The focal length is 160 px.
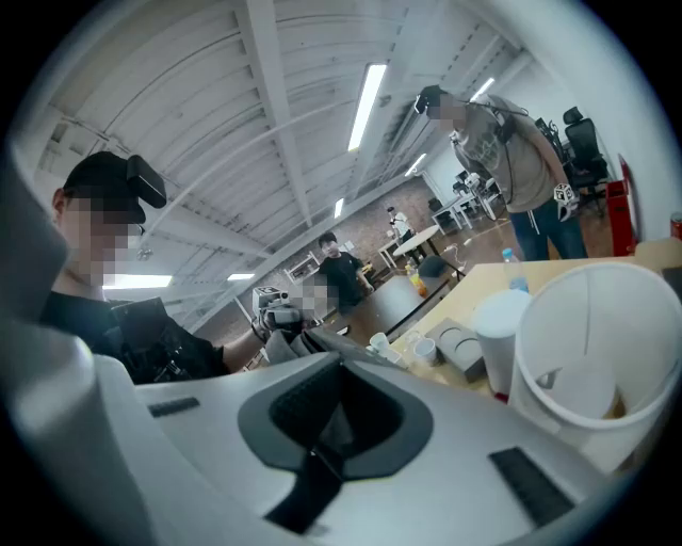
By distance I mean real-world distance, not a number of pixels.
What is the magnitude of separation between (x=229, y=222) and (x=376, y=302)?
9.206 feet

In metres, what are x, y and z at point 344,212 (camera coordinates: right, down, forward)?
(0.109, -1.693, 4.393)

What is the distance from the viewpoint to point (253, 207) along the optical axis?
2570 mm

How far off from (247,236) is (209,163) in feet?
6.795

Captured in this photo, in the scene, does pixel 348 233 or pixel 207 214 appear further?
pixel 348 233

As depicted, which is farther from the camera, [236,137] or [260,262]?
[260,262]

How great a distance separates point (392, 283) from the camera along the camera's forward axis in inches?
59.31

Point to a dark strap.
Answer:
(314, 454)

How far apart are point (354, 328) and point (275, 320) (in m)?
0.904

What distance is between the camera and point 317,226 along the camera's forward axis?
440.0 centimetres

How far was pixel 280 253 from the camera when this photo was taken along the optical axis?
437.9cm

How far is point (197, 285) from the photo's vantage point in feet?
10.381

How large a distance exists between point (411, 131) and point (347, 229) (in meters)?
2.833

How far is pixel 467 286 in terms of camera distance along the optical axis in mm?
676

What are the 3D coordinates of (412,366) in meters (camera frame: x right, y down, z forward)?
(0.269, 0.351, 0.518)

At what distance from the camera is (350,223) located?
4.387m

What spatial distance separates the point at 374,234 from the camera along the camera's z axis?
4.394 metres

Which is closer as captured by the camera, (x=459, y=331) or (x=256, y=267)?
(x=459, y=331)
